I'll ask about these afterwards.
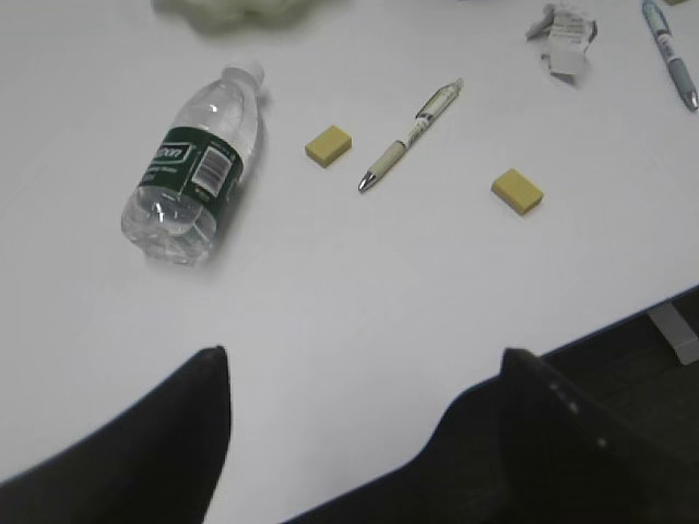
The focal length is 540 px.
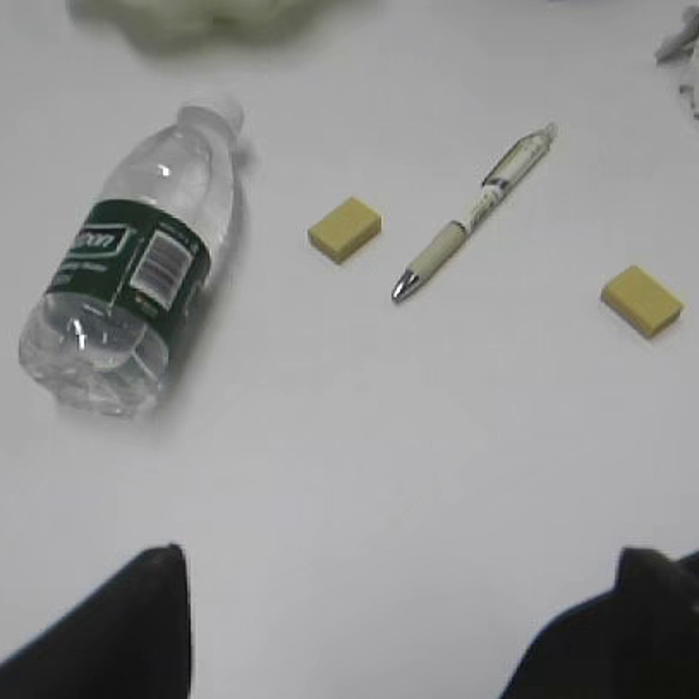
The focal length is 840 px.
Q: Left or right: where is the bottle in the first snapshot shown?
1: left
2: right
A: 1
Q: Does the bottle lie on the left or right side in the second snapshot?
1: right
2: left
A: 2
